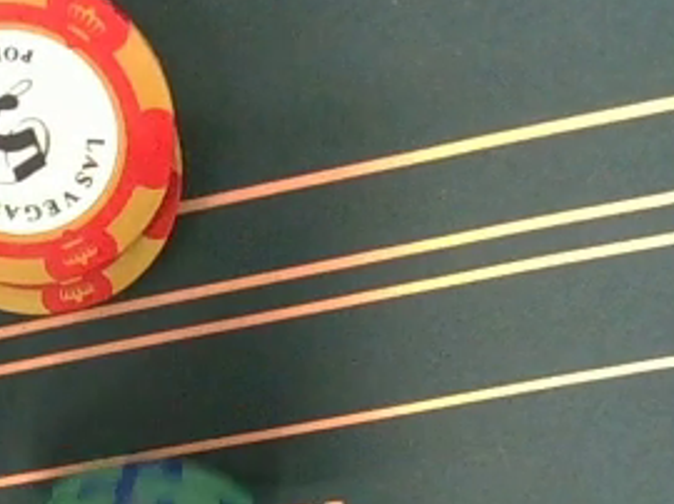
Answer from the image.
What's the camera depth reading for the spot at [665, 480]? Give it in cm. A rough figure will do.
17
Find the real distance, not the image one, between the spot at [475, 255] and the spot at [166, 395]. Give it in cm. A rough figure will do.
5
How far into the scene is the spot at [270, 390], counting from the camera? Give it in cm. A rough figure will do.
15
Which is closest to the camera between the spot at [16, 188] and the spot at [166, 395]?
spot at [16, 188]
Does the spot at [428, 66] fall at a range of less than 20 centimetres from the camera?
yep
